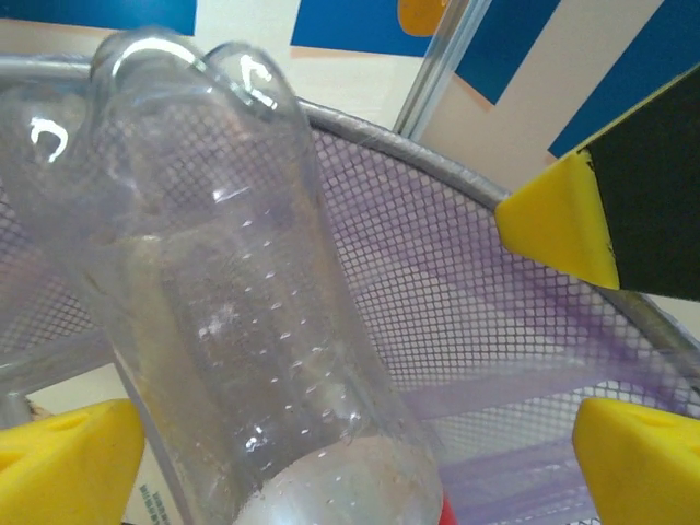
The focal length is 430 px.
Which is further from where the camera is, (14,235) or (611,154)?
(14,235)

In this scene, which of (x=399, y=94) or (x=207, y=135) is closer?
(x=207, y=135)

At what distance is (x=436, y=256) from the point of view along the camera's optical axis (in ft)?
0.518

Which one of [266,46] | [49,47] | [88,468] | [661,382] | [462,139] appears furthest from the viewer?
[462,139]

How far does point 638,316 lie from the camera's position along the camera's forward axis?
0.126 metres

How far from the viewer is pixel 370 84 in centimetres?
67.6

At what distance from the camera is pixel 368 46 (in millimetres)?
618

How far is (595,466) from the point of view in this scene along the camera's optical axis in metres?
0.084

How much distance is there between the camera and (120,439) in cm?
8.5

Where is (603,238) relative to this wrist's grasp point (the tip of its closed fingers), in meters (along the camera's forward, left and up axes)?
(0.010, -0.060, 0.040)

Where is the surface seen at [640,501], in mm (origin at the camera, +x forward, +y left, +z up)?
(71, -48, -40)

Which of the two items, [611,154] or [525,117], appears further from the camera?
[525,117]

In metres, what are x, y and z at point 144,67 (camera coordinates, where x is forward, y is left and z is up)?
(0.117, 0.056, 0.053)

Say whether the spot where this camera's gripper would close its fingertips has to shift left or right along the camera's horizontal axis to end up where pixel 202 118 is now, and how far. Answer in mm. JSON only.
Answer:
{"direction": "left", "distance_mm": 46}

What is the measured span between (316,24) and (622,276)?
1.807 feet

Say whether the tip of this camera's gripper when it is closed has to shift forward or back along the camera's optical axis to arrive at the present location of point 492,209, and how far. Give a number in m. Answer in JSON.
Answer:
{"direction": "forward", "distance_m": 0.048}

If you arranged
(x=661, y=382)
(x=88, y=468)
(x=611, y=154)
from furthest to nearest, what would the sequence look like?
(x=661, y=382)
(x=611, y=154)
(x=88, y=468)

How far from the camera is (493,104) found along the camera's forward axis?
659 millimetres

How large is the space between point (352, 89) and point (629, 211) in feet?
2.038

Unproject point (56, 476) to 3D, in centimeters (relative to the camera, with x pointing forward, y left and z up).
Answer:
(6.7, 4.7, -3.4)

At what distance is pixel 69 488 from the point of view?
0.231 ft

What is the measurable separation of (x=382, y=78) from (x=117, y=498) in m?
0.693

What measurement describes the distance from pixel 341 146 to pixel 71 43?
1.403ft

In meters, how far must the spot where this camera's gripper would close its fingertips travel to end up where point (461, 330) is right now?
0.082

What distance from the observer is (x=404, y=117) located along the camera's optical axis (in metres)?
0.766

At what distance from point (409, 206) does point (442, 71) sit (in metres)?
0.631

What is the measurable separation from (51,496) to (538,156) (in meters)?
0.667
